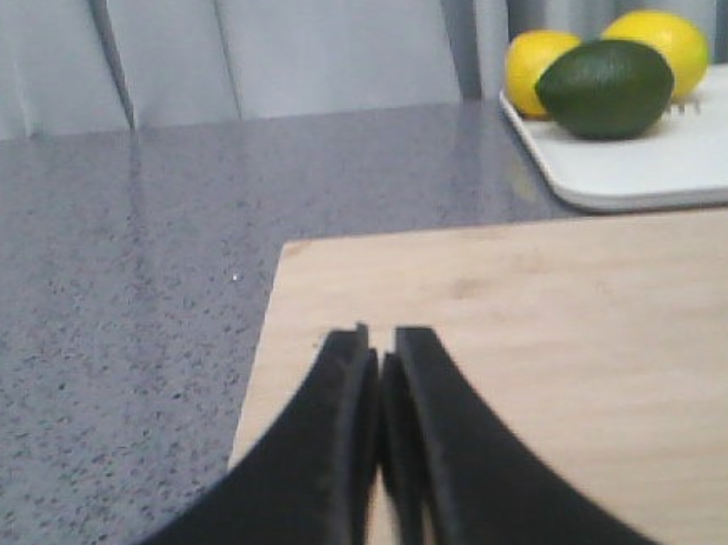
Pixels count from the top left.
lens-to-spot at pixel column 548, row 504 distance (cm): 7.1
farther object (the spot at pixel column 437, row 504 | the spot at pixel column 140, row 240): spot at pixel column 140, row 240
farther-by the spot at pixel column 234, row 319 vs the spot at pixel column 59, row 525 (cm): 10.4
